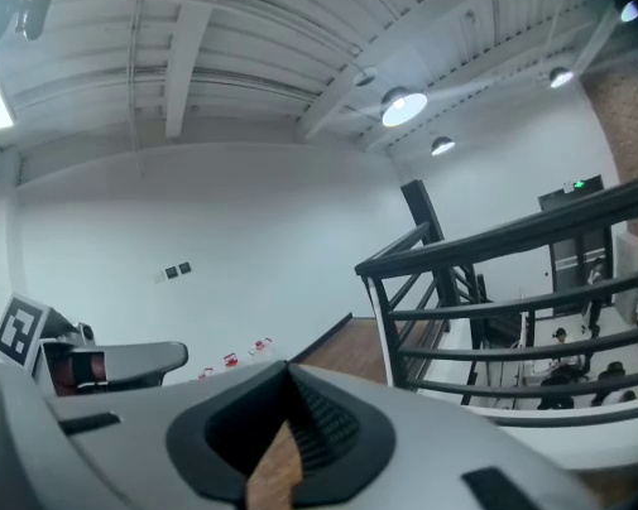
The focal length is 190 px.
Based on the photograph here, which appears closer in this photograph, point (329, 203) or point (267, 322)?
point (267, 322)

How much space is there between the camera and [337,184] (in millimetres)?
3219

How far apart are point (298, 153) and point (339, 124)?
1.369m

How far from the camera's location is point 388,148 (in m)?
5.532

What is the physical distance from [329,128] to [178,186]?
3.033 m

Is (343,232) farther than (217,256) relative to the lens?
Yes

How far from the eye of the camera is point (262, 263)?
202.6 cm

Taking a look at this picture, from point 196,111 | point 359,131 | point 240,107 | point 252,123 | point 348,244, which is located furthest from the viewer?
point 359,131

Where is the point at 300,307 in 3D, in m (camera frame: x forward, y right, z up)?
(2.245, -0.220, -0.634)

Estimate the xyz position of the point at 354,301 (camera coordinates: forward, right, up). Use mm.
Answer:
(2904, 553, -703)

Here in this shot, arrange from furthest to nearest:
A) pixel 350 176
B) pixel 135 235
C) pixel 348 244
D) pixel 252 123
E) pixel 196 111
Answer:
pixel 350 176
pixel 348 244
pixel 252 123
pixel 196 111
pixel 135 235

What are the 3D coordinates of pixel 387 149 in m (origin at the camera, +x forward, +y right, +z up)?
(5.311, 2.108, 3.131)

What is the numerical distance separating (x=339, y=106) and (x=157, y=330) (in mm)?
3429

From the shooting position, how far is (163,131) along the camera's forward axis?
1483 mm

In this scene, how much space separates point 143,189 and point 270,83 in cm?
193.4

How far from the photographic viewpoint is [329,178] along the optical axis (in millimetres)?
3108

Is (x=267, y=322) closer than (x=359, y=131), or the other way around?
(x=267, y=322)

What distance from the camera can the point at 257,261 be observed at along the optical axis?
199.1 cm

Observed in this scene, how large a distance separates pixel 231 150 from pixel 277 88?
98.3cm

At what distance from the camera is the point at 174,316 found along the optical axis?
1347mm

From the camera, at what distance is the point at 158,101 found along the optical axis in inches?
47.30

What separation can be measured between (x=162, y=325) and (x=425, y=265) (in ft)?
6.267

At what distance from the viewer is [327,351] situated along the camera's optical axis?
82.98 inches
